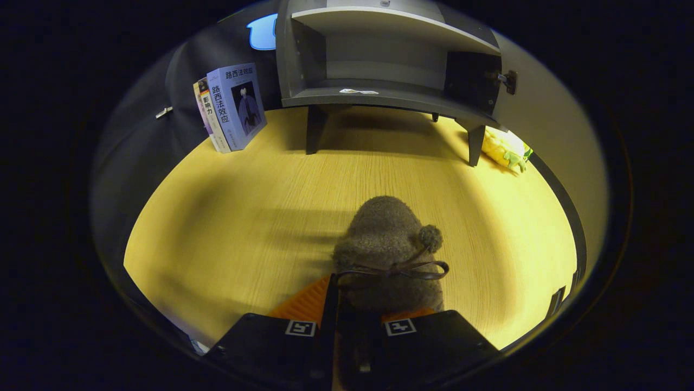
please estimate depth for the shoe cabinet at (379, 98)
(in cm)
19.9 cm

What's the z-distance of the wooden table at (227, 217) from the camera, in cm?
21.1 cm

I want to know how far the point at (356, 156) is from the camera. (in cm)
30.7 cm

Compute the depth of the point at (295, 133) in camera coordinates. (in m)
0.382 m

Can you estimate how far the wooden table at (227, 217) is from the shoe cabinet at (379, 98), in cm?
28.5 cm

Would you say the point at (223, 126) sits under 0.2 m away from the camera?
no

